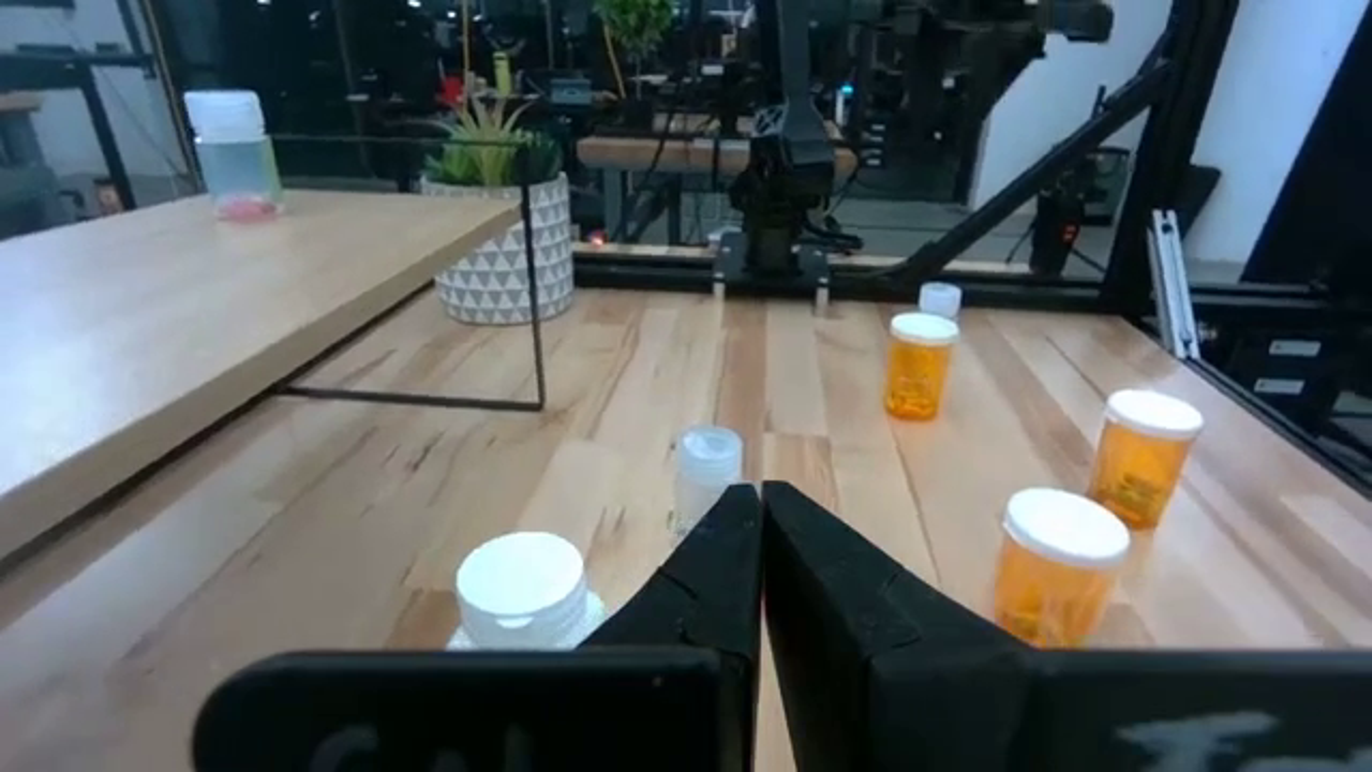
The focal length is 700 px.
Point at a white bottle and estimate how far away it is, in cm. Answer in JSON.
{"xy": [530, 607], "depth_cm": 20.3}
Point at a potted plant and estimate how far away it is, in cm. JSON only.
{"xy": [474, 170], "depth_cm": 59.7}
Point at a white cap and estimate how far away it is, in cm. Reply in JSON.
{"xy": [1060, 524], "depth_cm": 27.2}
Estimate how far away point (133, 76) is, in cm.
295.8
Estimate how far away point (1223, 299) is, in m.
0.70
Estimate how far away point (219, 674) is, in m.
0.28
